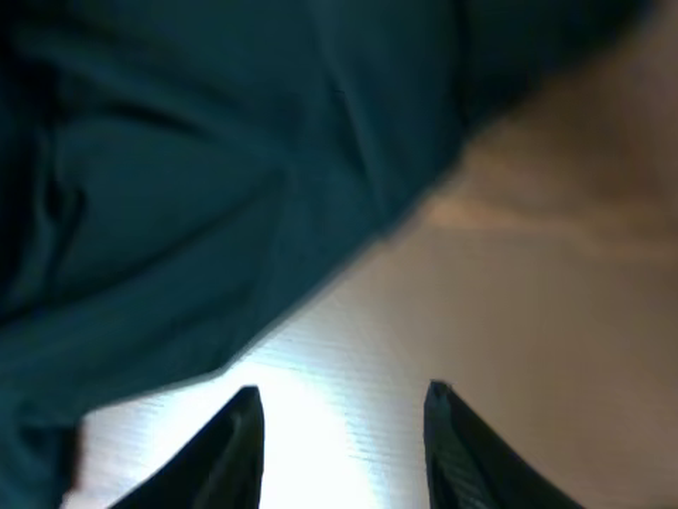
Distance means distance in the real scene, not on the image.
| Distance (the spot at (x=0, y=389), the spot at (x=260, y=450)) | 261 millimetres. |
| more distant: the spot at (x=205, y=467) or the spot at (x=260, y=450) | The spot at (x=260, y=450). |
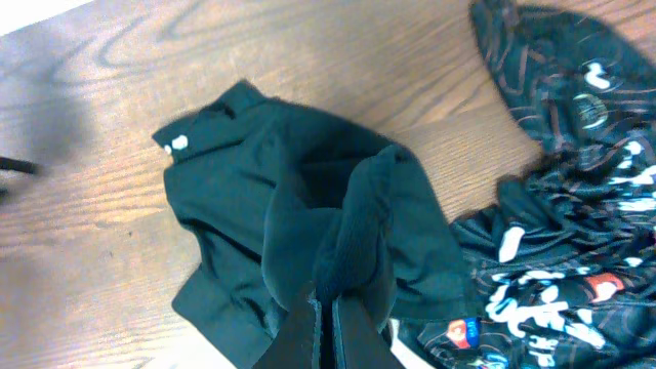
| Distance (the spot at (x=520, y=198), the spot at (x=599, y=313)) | 147 millimetres. |
